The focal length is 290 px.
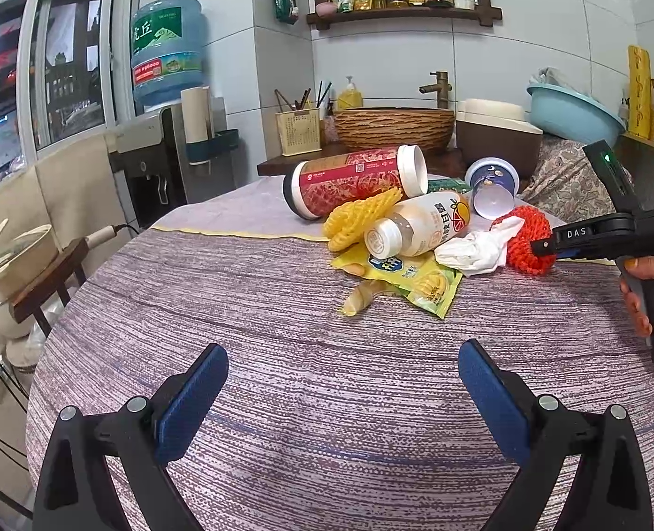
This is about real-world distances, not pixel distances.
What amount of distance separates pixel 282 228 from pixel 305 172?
8.6 centimetres

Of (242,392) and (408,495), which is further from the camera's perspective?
(242,392)

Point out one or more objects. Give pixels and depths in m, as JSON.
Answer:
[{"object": "purple-grey woven cloth", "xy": [323, 398], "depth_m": 0.180}]

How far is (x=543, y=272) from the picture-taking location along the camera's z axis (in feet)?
0.843

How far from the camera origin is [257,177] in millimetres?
965

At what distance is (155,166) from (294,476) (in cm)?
92.2

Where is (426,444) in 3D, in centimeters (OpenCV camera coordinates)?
(5.8, 10.8, 14.2)

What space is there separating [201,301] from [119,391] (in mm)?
128

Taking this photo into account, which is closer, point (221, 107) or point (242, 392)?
point (242, 392)

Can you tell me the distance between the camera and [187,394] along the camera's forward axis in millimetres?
77

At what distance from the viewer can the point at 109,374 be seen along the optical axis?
0.193 m

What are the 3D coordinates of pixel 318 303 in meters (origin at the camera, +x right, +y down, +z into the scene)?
(-0.008, 0.035, 0.263)

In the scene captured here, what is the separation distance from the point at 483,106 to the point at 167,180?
0.898m

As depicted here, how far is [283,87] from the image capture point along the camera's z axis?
2.909ft

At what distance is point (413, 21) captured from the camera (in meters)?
0.777

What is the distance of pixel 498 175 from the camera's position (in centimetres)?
35.4

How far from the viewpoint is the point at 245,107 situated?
33.01 inches

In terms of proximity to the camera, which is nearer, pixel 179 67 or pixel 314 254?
pixel 314 254
